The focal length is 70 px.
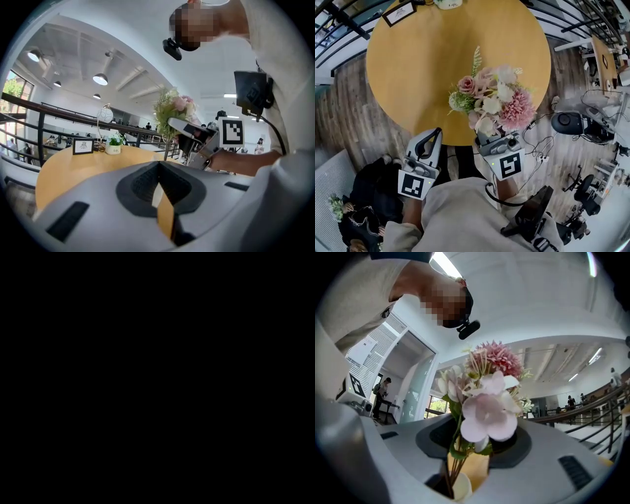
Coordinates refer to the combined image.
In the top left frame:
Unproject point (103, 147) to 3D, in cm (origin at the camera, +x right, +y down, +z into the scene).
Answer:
(-47.3, 18.8, 54.7)

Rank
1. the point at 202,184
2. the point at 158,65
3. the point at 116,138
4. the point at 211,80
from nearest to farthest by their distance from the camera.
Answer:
1. the point at 202,184
2. the point at 116,138
3. the point at 158,65
4. the point at 211,80

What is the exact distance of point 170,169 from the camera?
0.080 m

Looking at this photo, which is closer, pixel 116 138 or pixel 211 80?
pixel 116 138

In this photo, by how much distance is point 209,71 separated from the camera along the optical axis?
1748mm

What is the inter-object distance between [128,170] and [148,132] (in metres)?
1.136

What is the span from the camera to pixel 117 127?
813mm

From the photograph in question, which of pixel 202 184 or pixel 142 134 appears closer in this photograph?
pixel 202 184

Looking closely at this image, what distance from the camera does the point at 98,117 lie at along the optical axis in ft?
1.564

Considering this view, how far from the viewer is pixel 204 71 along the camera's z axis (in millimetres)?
1773

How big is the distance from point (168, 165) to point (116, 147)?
0.569m

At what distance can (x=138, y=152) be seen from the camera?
2.440 feet

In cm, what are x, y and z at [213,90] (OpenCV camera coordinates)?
(220.5, -139.9, 240.1)

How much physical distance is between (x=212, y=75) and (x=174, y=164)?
2960 millimetres

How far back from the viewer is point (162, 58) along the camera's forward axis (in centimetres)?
110.5

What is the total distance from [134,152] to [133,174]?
2.344 feet

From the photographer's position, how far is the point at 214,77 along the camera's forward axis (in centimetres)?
184.2
